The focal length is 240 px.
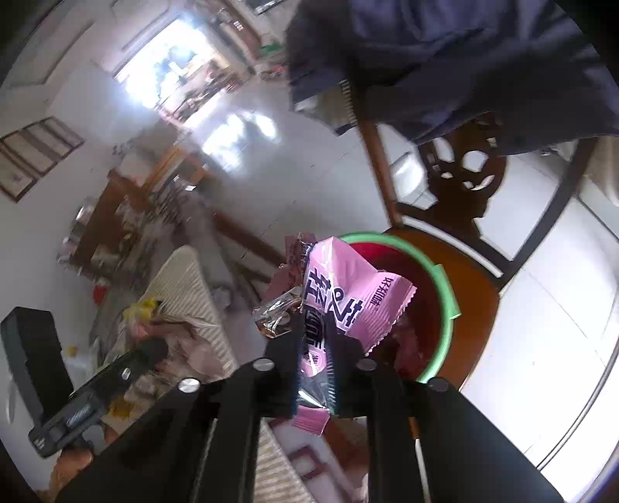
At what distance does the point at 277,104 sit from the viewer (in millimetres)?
2233

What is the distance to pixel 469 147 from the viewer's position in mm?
260

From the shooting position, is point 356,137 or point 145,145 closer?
point 356,137

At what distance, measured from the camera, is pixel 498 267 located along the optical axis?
0.38 metres

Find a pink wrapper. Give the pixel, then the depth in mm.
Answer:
(348, 294), 133 mm

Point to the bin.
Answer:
[445,294]

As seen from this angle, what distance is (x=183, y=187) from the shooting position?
0.58m

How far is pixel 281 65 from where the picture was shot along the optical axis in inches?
86.41

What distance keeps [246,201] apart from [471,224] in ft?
5.13

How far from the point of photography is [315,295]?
0.414 ft

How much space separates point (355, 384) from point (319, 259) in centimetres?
7.4

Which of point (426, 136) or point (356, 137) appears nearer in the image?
point (426, 136)

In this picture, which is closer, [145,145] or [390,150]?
[390,150]

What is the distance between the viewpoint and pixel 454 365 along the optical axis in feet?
1.28

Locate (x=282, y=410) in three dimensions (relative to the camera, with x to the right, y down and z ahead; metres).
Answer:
(-0.009, 0.048, 0.065)

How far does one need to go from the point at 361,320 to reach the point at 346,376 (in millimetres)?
58

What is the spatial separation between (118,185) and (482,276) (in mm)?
1066

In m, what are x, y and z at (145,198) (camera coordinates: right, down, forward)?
(-0.566, -0.215, 0.657)

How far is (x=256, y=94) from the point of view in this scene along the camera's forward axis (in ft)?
9.12
